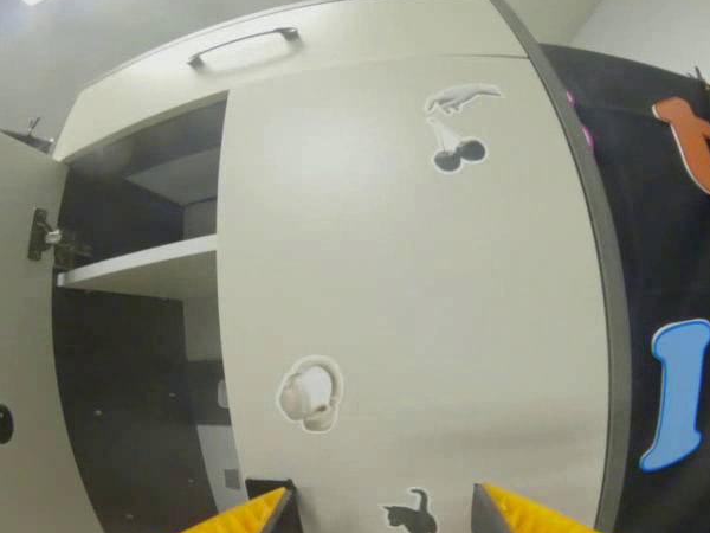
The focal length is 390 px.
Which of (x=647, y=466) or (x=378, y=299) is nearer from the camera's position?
(x=378, y=299)

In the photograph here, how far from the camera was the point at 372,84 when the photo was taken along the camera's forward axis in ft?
0.87

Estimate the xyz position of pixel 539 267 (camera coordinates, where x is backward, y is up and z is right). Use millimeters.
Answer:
(-211, 3, 110)

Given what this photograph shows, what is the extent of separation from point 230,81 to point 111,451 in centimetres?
47.0

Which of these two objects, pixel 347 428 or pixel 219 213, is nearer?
pixel 347 428

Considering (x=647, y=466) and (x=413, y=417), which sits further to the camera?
(x=647, y=466)

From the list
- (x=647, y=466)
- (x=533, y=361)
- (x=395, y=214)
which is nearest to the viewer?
(x=533, y=361)

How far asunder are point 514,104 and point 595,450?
277mm

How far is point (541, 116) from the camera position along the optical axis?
0.24 m

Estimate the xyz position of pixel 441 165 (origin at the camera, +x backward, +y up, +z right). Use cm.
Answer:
(-23.6, 7.6, 5.5)

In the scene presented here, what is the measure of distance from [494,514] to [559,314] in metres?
0.14

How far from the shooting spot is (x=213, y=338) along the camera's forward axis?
0.56m

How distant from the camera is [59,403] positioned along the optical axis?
0.28 meters

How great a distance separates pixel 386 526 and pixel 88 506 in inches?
12.94

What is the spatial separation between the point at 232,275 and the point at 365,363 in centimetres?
10.7

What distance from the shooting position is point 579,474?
6.89 inches

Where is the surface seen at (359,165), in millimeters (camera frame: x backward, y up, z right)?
(-245, 77, 2)

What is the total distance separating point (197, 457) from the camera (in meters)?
0.51

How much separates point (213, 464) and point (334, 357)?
0.48m

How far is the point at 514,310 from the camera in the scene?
0.680 feet

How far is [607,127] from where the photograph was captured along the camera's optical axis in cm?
52.2

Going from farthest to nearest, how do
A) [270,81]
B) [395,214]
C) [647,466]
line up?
[647,466], [270,81], [395,214]

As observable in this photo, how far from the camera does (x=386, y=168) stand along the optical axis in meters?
0.24
